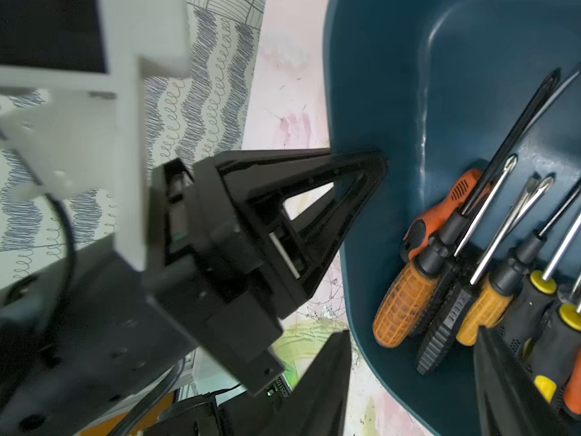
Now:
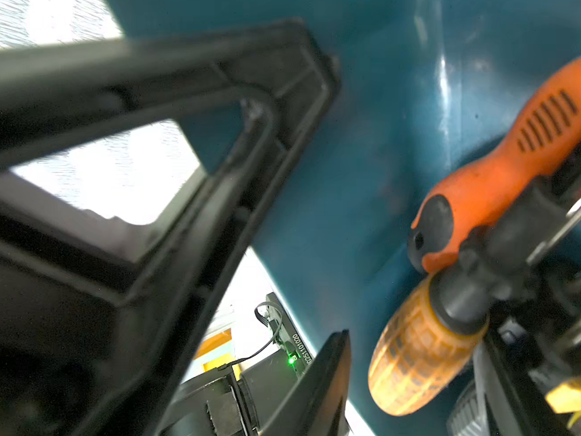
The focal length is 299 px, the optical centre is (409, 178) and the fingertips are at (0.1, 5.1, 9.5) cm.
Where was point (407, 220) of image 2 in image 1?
[401, 236]
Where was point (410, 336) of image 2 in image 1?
[403, 284]
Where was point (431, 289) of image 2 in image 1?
[415, 260]
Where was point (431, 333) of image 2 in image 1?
[414, 278]
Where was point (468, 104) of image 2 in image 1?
[433, 180]
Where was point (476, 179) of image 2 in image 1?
[436, 211]
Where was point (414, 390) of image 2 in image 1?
[402, 315]
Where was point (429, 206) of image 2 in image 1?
[414, 225]
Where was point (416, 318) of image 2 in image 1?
[407, 274]
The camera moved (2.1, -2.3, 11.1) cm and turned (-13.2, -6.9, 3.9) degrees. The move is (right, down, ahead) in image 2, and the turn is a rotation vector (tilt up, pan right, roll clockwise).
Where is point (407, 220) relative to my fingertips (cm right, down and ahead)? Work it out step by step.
Same point in image 1: (401, 236)
Lens distortion: small, but non-square pixels can throw off triangulation
Depth by eye ≈ 11.9 cm
Right of the camera = (x - centre x) · depth / focal length = (407 - 409) · 11.9 / 299 = -0.1 cm
Down from the camera = (y - centre y) · depth / focal length = (220 - 178) · 11.9 / 299 = 1.7 cm
From the fingertips = (right, down, depth) - fingertips = (-0.1, 1.7, 11.9) - (0.1, 5.1, 9.5) = (-0.2, -3.4, 2.4) cm
Would closing now pinch that exact spot? no
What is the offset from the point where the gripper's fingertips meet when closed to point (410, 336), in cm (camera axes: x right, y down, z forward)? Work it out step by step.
Same point in image 1: (403, 284)
Lens distortion: small
With the camera's turn undone = (403, 284) rotated by (13.2, 6.9, -3.9) degrees = (443, 210)
Disparity in y = 210 - 336 = -126 px
Pixels from centre = 210 - 178 = 32 px
Depth = (focal length · move down - pixels from centre · move ahead) / disparity = (299 · (-2.3) - 32 · 11.1) / (-126) = (-687.7 - 355.2) / (-126) = -1042.9 / (-126) = 8.3 cm
Right of the camera ≈ 0.0 cm
Down from the camera ≈ 4.1 cm
From the fingertips = (right, down, depth) - fingertips = (0.0, 4.1, 8.3) - (0.1, 5.1, 9.5) = (-0.1, -1.0, -1.2) cm
Would closing now pinch that exact spot? maybe
